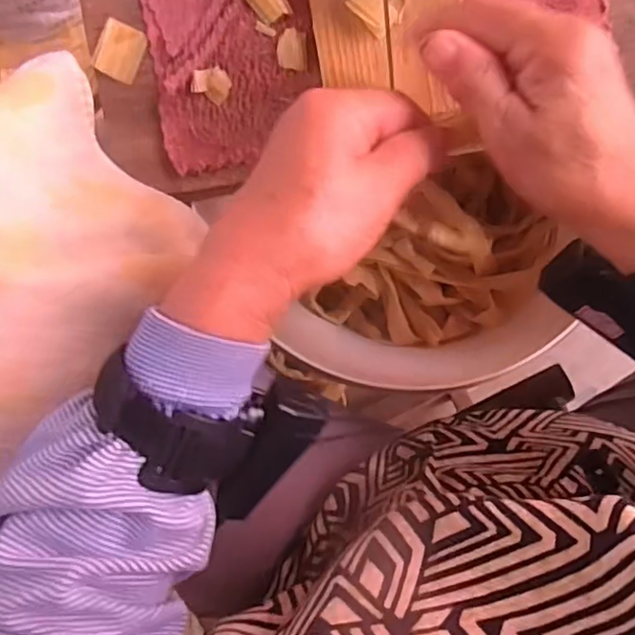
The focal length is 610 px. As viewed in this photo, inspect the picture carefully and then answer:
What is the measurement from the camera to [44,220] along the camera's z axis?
309 millimetres

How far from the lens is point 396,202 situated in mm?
258

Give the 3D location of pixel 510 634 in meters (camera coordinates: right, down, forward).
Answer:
(0.073, 0.118, 0.228)

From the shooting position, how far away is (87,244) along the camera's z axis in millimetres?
316

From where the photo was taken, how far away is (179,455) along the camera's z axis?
0.26 meters

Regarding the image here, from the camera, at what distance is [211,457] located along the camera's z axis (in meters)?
0.27

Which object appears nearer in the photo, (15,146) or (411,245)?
(15,146)

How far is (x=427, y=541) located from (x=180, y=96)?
291mm

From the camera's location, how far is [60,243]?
0.31m

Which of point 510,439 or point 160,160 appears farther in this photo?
point 160,160

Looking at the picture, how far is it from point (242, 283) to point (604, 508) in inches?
6.46

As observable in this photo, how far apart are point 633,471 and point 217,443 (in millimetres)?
229

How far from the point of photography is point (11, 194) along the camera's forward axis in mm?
306

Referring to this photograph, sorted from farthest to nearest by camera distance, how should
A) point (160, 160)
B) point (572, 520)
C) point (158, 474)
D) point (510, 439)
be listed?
point (160, 160)
point (510, 439)
point (158, 474)
point (572, 520)

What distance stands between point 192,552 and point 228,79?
267 millimetres

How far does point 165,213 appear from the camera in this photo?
36.2cm

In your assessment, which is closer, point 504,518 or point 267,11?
point 504,518

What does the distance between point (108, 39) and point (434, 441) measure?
31.7 cm

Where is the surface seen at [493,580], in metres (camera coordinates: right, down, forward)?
(0.072, 0.106, 0.246)

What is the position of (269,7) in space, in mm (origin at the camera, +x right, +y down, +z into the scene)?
(-28, -189, 369)

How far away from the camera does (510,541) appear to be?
24.7cm

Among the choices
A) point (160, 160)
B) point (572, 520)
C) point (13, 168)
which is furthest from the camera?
point (160, 160)

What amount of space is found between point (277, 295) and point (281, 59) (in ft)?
0.64
